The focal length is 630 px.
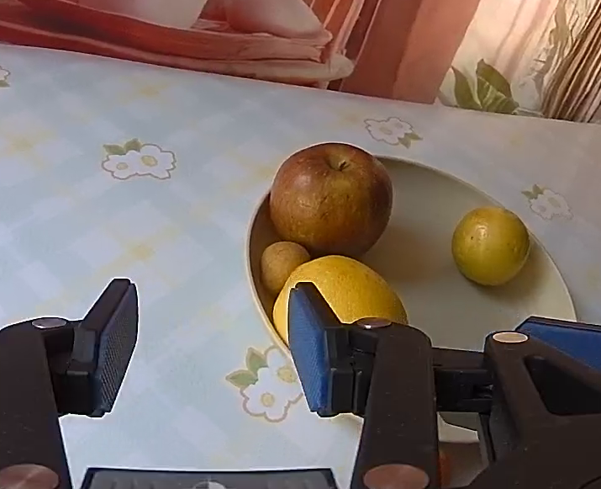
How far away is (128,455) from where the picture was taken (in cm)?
24.9

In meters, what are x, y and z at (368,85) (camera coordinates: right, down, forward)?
(0.073, -0.163, 0.641)

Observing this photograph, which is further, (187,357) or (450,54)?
(450,54)

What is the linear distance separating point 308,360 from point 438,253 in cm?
27.2

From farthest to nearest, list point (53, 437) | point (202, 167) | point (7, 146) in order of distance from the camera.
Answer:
point (202, 167)
point (7, 146)
point (53, 437)

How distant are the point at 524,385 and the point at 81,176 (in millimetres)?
314

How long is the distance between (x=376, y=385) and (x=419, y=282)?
27.9 cm

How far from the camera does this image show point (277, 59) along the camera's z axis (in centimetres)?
58.2

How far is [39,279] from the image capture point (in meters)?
0.294

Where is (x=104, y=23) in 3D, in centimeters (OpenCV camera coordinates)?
(-17.6, -19.8, 52.6)

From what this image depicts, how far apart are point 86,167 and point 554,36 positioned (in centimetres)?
52.7

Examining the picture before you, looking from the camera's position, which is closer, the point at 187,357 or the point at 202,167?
the point at 187,357

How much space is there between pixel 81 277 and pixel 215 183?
110 millimetres

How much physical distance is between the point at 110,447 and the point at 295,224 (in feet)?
0.460

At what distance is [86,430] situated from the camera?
0.823 feet

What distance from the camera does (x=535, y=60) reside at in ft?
2.145

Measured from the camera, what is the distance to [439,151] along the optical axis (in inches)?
18.75

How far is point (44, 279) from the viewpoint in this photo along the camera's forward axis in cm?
29.5

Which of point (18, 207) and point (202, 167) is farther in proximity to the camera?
point (202, 167)

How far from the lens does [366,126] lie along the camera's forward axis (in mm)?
475

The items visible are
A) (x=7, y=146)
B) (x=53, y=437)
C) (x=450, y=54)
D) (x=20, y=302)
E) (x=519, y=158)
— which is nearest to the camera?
(x=53, y=437)

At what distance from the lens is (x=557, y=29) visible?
24.57 inches

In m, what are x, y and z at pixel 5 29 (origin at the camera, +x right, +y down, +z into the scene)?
(-0.273, -0.196, 0.515)
